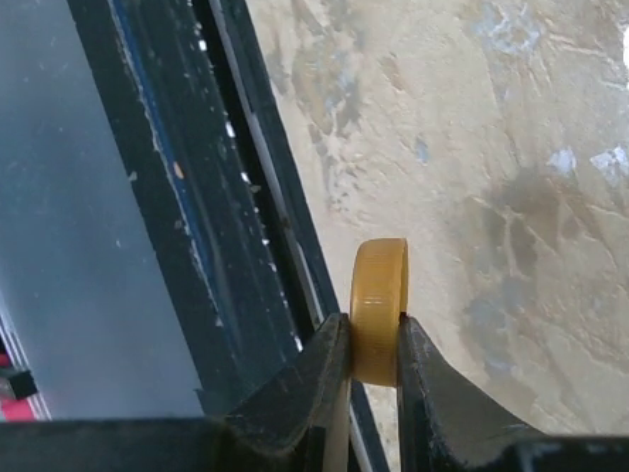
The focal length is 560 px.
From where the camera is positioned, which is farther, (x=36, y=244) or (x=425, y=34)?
(x=36, y=244)

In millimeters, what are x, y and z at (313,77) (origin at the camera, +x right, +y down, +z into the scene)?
(0, -66, 236)

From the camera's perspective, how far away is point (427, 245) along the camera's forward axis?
21.6 centimetres

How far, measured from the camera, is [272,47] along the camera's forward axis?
24.9 cm

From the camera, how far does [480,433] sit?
0.233 ft

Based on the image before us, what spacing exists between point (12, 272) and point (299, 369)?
23.06 inches

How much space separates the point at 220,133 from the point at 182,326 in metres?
0.141

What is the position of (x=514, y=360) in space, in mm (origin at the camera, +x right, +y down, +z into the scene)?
(75, 47, 200)

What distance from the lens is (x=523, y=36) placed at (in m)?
0.166

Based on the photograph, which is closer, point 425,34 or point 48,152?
point 425,34

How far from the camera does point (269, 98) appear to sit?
0.853ft

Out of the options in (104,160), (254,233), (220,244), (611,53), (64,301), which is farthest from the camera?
(64,301)

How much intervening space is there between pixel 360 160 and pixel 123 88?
0.566 ft

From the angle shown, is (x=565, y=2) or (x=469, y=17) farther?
(x=469, y=17)

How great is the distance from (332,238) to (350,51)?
0.082 meters

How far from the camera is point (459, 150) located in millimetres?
194

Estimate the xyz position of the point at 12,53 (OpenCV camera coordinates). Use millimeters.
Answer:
(-218, -132, 435)

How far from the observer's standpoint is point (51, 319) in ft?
1.836

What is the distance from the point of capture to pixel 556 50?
0.525 feet

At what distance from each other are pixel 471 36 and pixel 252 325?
196 mm

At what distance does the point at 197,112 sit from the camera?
0.970 feet

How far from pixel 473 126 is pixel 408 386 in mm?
118

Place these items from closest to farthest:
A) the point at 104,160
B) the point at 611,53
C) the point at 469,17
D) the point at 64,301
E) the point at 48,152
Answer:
1. the point at 611,53
2. the point at 469,17
3. the point at 104,160
4. the point at 48,152
5. the point at 64,301
